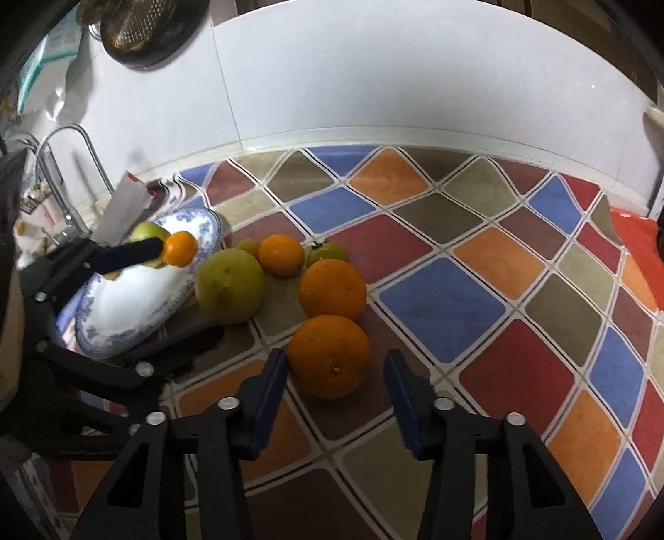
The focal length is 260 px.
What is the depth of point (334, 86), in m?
0.23
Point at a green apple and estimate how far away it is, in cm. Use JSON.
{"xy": [146, 229], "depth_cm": 20.1}
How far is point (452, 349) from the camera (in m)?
0.14
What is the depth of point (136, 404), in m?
0.07
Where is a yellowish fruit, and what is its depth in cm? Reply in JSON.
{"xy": [229, 285], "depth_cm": 14.1}
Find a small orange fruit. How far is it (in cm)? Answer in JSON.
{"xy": [280, 252], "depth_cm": 18.1}
